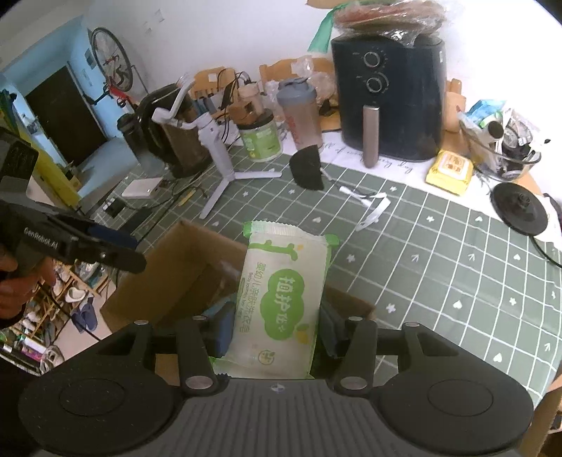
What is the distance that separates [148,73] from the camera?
155.3 cm

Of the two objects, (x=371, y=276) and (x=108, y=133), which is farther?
(x=108, y=133)

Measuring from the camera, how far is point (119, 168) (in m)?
2.854

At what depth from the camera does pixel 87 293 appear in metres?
1.598

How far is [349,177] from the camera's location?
1.805 feet

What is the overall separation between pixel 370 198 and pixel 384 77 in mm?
249

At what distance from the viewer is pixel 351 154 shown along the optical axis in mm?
604

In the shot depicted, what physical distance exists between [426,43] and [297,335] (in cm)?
54.3

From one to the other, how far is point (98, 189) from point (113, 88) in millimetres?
1446

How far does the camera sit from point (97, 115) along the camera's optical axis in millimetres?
3334

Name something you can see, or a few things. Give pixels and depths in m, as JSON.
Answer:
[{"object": "box", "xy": [169, 281], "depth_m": 0.332}, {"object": "green-and-white wipes pack", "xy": [281, 299], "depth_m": 0.123}]

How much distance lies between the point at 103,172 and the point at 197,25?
285.4 centimetres

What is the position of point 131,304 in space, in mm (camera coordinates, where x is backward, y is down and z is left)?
(-292, 75, 183)

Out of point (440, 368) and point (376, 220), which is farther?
point (376, 220)

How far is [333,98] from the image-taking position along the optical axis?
766 millimetres

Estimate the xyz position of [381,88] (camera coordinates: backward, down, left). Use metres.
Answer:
(-0.424, -0.307, -0.208)

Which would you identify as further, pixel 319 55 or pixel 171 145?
pixel 319 55

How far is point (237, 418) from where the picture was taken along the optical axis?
4.7 centimetres
